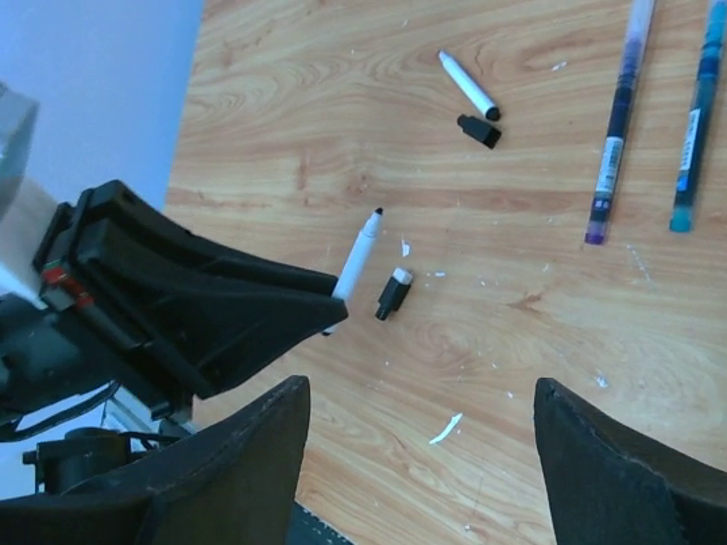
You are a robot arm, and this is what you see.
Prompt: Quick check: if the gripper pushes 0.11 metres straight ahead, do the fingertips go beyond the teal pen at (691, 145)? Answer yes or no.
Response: No

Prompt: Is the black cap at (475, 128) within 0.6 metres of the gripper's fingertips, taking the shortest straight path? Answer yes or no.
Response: Yes

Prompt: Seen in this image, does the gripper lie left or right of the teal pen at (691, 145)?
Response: Left

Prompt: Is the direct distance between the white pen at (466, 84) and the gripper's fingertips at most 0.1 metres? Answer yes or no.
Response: No

